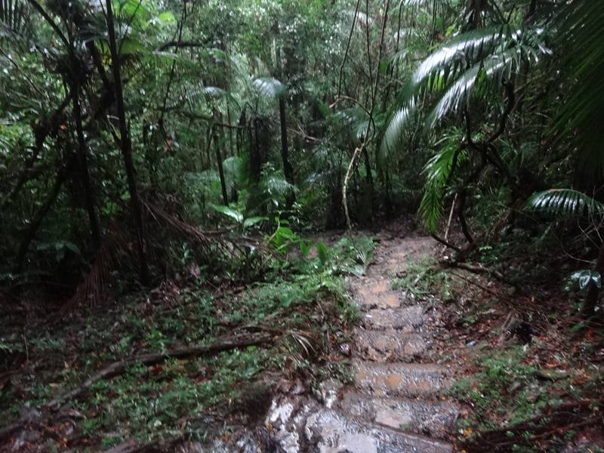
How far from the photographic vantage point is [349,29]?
7.86 m

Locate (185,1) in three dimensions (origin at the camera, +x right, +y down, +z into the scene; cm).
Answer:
(-138, -266, 498)

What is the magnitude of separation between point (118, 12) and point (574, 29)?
4726mm

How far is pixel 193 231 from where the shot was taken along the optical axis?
5191mm

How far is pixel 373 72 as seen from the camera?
26.4 feet

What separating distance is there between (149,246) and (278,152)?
183 inches

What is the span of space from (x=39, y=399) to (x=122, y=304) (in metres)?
1.53

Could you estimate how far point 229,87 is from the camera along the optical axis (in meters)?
7.51

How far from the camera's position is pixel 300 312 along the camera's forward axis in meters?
4.04

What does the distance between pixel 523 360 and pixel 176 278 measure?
3617mm

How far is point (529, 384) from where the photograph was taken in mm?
2512

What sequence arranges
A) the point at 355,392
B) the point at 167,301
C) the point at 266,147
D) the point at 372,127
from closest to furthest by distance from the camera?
the point at 355,392, the point at 167,301, the point at 372,127, the point at 266,147

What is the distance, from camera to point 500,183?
489 cm

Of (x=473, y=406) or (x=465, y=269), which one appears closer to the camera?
(x=473, y=406)

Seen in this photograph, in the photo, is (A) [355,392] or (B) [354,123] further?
(B) [354,123]

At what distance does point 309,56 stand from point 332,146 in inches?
69.8

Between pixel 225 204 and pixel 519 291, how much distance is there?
581 centimetres

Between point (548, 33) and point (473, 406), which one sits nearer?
point (473, 406)

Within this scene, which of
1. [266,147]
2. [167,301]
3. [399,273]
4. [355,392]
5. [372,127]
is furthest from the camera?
[266,147]

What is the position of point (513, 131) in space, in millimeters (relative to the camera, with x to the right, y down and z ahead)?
(2433, -1093, 4844)

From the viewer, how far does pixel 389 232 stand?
769cm

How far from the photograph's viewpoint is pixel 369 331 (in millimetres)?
4055

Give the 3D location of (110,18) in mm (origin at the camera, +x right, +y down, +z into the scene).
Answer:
(-1794, -1950, 3938)
